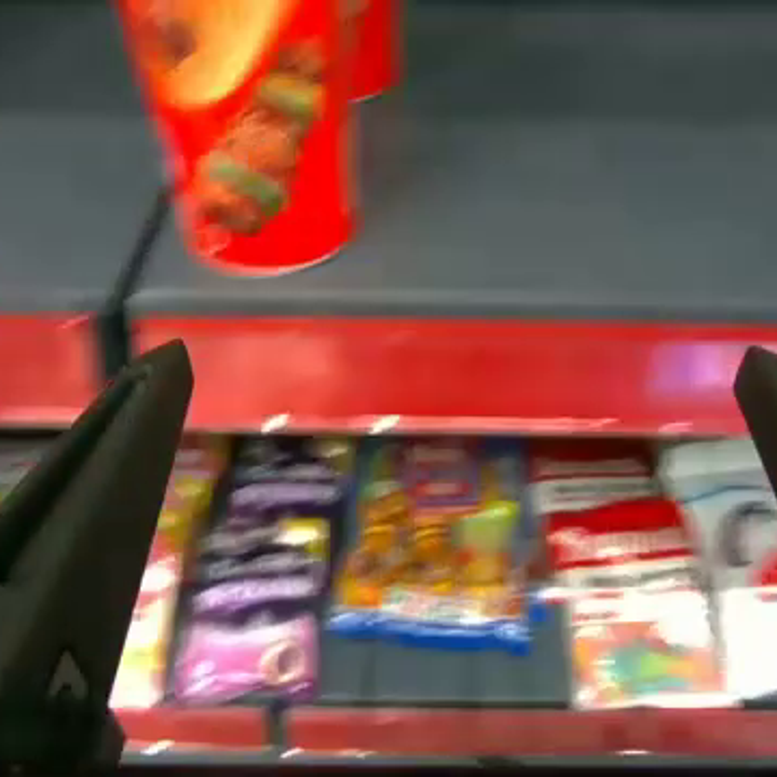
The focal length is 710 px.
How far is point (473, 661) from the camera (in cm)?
56.5
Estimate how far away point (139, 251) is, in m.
0.27
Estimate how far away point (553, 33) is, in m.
0.41
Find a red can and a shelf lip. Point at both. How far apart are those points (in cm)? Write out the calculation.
Red can: at (240, 61), depth ≈ 20.2 cm
Shelf lip: at (298, 374), depth ≈ 24.6 cm
Difference across the image ≈ 8.9 cm
Depth difference = 24.6 − 20.2 = 4.4 cm
Straight-line distance = √(difference across the image² + depth difference²) = √(8.9² + 4.4²) = 9.9 cm
